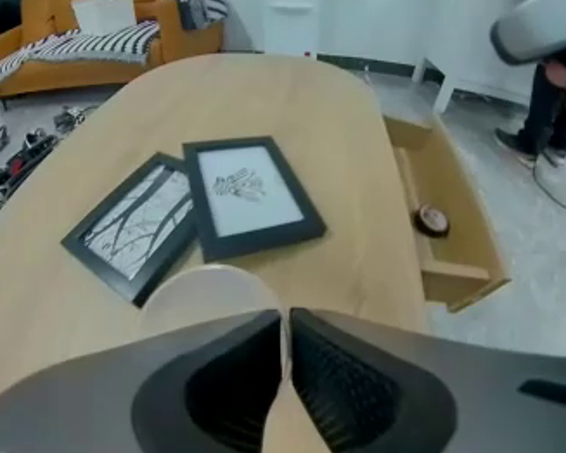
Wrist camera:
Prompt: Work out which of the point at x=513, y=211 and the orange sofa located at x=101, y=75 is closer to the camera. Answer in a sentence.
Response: Of the point at x=513, y=211 and the orange sofa located at x=101, y=75, the one in front from the camera's view is the point at x=513, y=211.

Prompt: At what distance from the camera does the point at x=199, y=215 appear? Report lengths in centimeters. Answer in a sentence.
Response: Seen from the camera, the point at x=199, y=215 lies at a depth of 23.1 cm.

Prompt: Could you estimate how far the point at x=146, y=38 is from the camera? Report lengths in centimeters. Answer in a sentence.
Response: The estimated depth of the point at x=146, y=38 from the camera is 92.5 cm.

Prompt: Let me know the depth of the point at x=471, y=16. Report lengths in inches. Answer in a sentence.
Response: The z-distance from the camera to the point at x=471, y=16 is 33.1 in.

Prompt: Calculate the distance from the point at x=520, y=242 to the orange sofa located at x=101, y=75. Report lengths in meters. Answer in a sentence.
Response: From the point at x=520, y=242 to the orange sofa located at x=101, y=75 it is 1.982 m.

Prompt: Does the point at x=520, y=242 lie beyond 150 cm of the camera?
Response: No.

